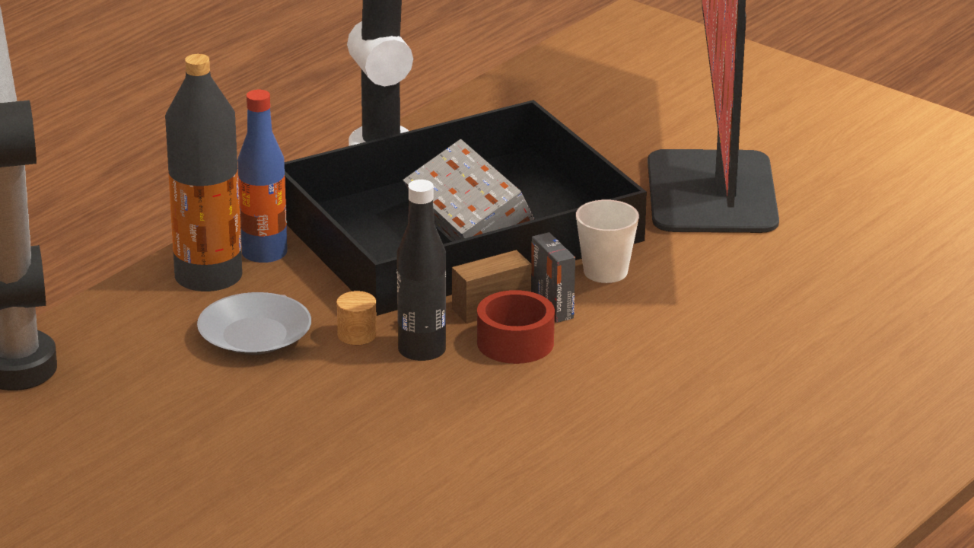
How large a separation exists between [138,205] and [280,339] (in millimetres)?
1797

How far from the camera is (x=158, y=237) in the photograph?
16.988 feet

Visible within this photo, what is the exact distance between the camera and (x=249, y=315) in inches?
141.09

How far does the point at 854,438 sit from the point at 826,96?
0.894 meters

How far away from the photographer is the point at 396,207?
383.1 cm

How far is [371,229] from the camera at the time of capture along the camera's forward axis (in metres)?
3.779

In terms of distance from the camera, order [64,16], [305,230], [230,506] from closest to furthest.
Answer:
[230,506] < [305,230] < [64,16]

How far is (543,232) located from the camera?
366.8 centimetres

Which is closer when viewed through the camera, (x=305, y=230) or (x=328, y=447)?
(x=328, y=447)

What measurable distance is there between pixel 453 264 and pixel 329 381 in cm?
26.0

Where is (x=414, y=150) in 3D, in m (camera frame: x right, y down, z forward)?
(-0.100, -0.169, 3.879)

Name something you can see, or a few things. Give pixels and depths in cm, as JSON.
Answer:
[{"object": "block", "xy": [488, 281], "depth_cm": 356.4}, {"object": "monitor", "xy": [698, 172], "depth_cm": 390.6}]

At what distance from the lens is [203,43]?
5874 mm

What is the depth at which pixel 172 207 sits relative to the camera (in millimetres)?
3609

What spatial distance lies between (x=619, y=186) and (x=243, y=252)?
50.7 cm

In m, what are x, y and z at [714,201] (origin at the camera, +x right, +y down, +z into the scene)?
(0.309, -0.098, 3.836)

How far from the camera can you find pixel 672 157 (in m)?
3.943

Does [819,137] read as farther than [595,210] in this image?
Yes
